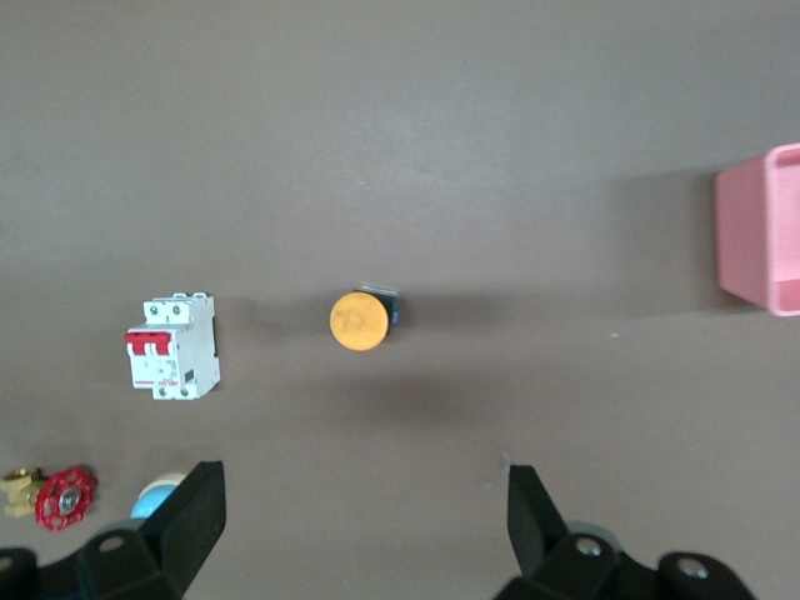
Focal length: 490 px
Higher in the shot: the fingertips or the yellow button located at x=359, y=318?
The yellow button located at x=359, y=318
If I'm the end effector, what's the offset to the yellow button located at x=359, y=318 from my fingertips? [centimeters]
Left: 1.6cm, up: 3.1cm, forward: 15.9cm
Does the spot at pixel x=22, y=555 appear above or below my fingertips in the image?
Below
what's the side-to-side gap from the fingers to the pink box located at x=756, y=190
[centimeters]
Right: 24.5cm
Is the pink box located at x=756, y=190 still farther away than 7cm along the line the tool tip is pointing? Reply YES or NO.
YES
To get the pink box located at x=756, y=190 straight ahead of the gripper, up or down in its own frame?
Up
